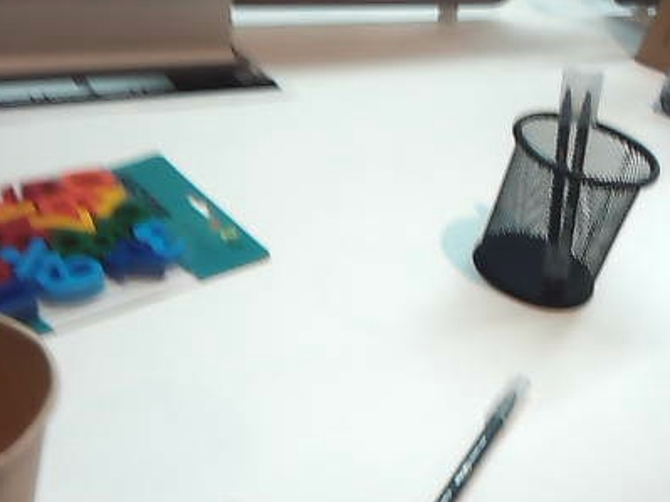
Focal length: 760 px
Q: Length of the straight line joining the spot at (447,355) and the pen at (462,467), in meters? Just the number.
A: 0.078
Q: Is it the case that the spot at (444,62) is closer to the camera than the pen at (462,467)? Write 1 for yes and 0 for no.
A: 0
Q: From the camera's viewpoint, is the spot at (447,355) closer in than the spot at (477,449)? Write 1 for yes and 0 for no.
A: 0
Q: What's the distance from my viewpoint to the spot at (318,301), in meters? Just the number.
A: 0.437
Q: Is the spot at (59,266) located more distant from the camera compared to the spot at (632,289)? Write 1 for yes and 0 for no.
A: 0
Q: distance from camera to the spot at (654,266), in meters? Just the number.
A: 0.538
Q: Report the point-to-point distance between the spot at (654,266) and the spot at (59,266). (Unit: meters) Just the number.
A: 0.395
